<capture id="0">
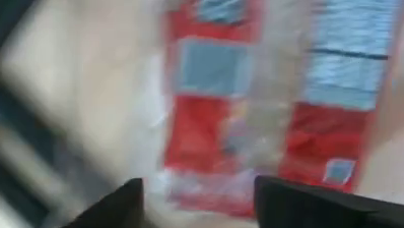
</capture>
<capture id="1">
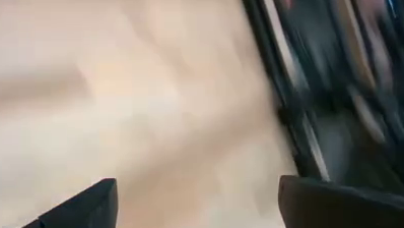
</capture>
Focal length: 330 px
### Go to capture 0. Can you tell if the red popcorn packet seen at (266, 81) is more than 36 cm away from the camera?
No

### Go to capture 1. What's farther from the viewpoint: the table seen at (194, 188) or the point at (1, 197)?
The table seen at (194, 188), it's more distant.

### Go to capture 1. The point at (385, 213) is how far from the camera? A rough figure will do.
Its depth is about 7 cm.

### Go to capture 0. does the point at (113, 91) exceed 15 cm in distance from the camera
Yes

